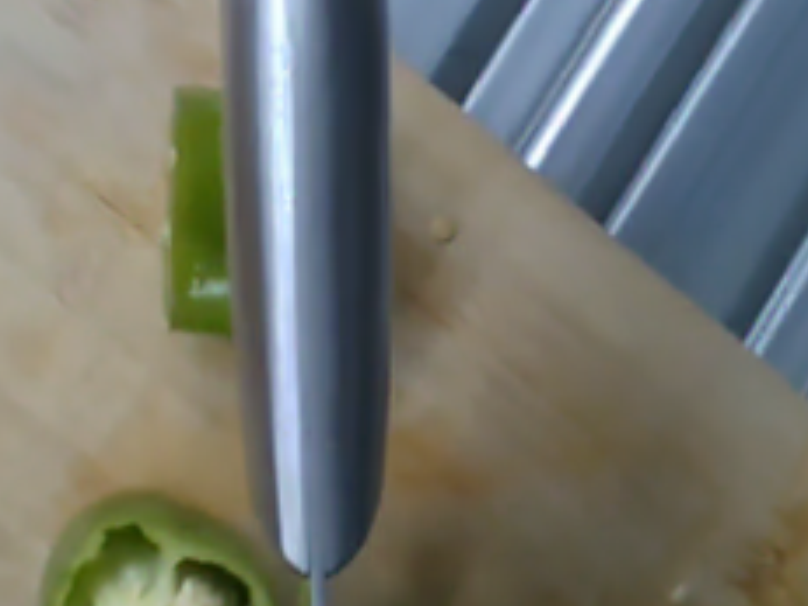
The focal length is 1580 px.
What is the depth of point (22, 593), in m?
0.29
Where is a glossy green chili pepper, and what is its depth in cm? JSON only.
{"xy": [194, 127], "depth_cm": 29.1}
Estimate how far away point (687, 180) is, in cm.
32.9
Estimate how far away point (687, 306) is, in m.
0.31
